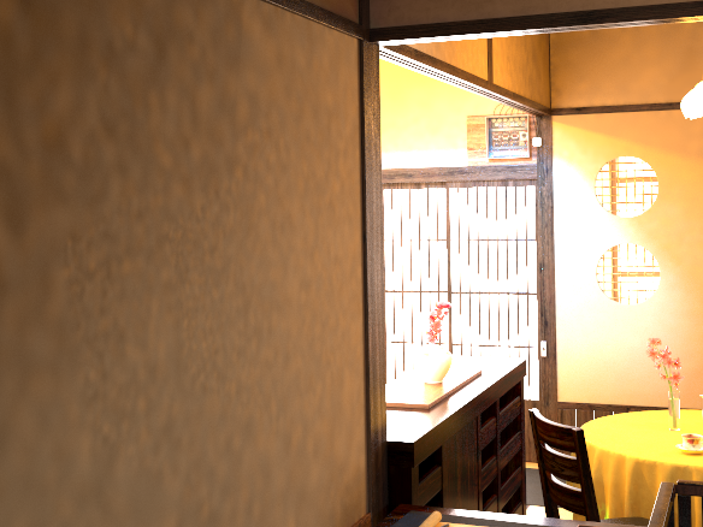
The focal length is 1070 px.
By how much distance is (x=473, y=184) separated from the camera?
7.73 metres

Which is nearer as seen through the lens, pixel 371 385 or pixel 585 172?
pixel 371 385

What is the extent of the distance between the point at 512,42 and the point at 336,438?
3.44 meters

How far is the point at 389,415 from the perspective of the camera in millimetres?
4488

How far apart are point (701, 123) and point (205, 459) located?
5.40m

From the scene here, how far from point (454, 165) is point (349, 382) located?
14.0 feet

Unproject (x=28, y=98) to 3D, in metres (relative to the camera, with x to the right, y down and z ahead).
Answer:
(-0.62, -0.32, 2.01)

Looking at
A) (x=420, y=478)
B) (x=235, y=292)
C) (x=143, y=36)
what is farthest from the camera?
(x=420, y=478)

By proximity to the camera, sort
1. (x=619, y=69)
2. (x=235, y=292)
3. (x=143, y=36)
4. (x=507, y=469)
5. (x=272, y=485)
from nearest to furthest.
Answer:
1. (x=143, y=36)
2. (x=235, y=292)
3. (x=272, y=485)
4. (x=507, y=469)
5. (x=619, y=69)

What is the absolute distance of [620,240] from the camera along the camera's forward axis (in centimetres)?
739

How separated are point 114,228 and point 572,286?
5614 mm

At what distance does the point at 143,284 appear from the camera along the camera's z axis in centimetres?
241

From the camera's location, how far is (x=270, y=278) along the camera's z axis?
307 cm

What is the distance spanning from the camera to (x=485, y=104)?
25.1 ft

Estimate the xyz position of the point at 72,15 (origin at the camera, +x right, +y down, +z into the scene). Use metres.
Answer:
(-0.57, -0.51, 2.14)

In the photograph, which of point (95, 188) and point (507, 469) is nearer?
point (95, 188)

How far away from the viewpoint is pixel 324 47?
346cm

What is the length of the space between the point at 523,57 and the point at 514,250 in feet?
10.3

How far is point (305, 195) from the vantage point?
331 cm

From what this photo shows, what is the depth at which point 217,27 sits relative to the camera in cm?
274

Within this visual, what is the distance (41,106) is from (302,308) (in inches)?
55.1

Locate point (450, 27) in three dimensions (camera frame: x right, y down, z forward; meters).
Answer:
(0.35, -0.83, 3.73)

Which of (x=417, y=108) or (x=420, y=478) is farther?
(x=417, y=108)
